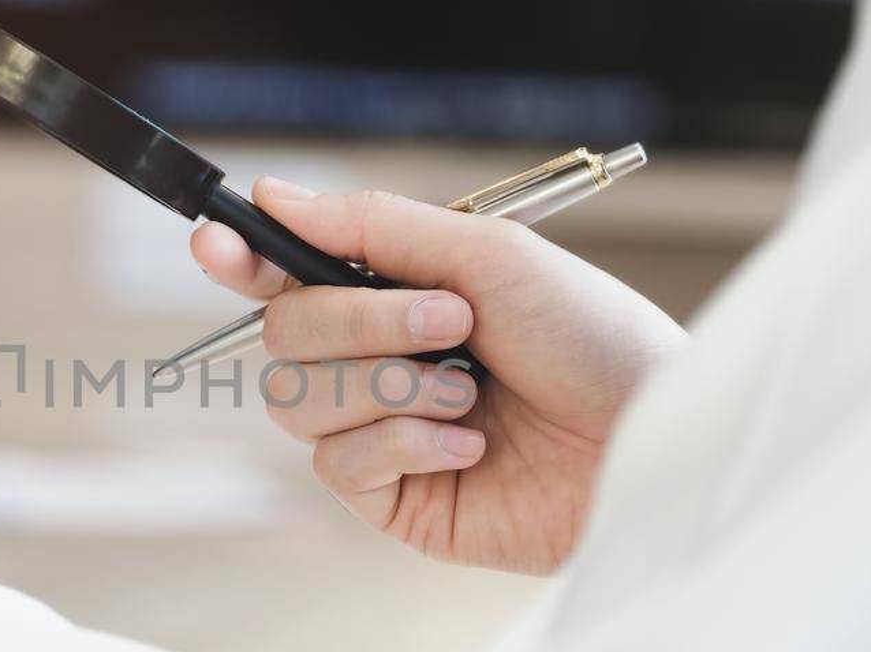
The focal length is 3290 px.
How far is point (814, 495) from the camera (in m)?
0.556
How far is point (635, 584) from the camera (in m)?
0.576
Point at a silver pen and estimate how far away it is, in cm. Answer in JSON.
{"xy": [493, 198], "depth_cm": 89.1}
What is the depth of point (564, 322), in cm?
85.2
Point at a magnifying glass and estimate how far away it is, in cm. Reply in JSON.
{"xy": [92, 123], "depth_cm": 75.9}
